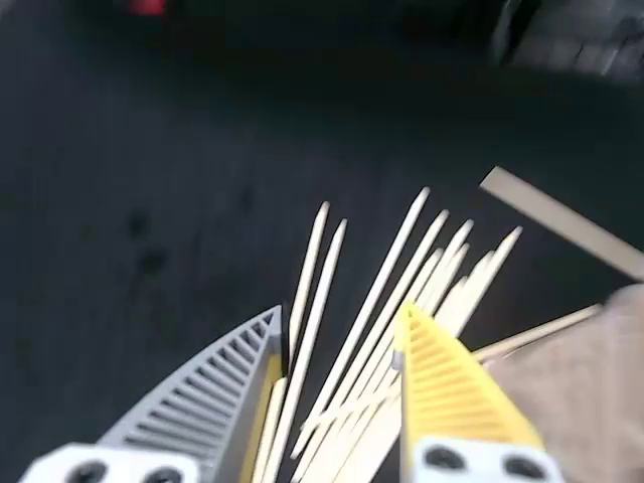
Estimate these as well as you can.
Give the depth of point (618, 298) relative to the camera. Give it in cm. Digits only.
28.5
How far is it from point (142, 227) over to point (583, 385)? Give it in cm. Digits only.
29.6
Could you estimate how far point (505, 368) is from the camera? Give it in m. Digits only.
0.273
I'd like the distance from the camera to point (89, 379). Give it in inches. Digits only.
11.4
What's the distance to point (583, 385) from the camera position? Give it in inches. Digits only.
10.5
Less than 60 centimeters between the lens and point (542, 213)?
Yes
